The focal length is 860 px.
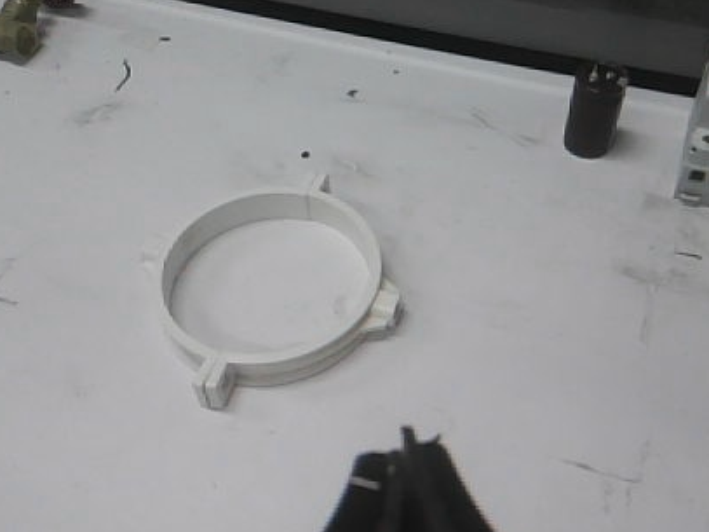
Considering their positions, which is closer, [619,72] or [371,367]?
[371,367]

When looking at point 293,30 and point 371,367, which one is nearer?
point 371,367

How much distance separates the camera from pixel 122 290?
18.53 inches

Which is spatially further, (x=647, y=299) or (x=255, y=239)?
(x=255, y=239)

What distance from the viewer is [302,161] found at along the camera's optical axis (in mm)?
528

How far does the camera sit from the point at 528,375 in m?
0.422

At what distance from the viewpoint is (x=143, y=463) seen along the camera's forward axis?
40.4cm

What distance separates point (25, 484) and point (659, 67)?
1.445 ft

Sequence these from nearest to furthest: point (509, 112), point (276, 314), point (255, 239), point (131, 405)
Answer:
point (131, 405) → point (276, 314) → point (255, 239) → point (509, 112)

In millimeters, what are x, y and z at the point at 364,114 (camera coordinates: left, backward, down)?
(-7, -553, -97)

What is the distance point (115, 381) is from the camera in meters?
0.434

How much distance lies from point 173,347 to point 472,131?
22.9 cm

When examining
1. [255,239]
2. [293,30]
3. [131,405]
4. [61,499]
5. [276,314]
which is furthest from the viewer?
[293,30]

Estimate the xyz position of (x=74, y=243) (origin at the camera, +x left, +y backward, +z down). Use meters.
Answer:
(0.158, -0.495, -0.013)

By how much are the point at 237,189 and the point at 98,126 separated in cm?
11.0

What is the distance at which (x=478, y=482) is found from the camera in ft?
1.271

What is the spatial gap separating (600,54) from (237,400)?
12.90 inches

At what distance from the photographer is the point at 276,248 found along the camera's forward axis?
0.485m

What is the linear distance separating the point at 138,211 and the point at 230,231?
58 mm

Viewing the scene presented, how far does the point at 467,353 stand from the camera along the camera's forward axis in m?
0.433

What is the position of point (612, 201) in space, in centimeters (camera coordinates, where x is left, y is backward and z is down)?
(-14.9, -49.2, -3.7)

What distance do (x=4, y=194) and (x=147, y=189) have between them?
84 millimetres

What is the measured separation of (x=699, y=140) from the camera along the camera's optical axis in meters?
0.458
